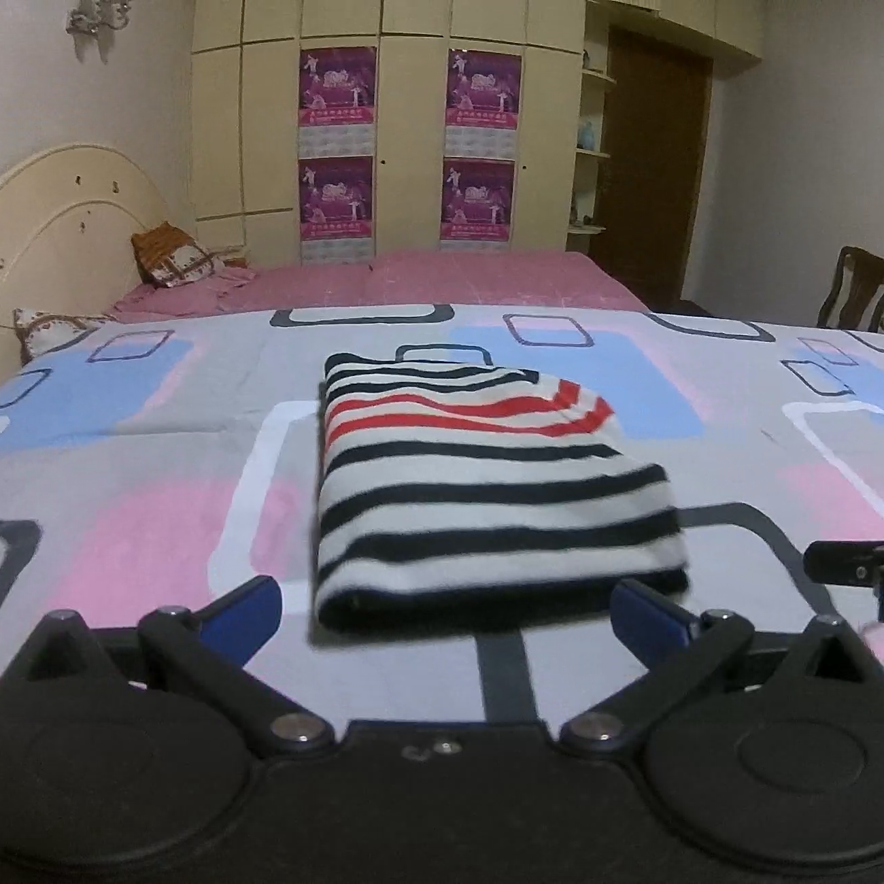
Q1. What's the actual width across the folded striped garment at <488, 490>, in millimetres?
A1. Roughly 216 millimetres.

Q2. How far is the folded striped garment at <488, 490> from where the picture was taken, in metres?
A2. Roughly 0.288 metres from the viewpoint.

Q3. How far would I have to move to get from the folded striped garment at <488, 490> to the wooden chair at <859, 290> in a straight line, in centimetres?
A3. 271.3 centimetres

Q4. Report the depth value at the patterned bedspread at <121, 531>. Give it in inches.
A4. I'd estimate 11.4 inches.

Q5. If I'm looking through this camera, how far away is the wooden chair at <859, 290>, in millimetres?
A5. Close to 1836 millimetres.

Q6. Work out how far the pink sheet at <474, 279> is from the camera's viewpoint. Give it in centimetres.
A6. The depth is 167.7 centimetres.

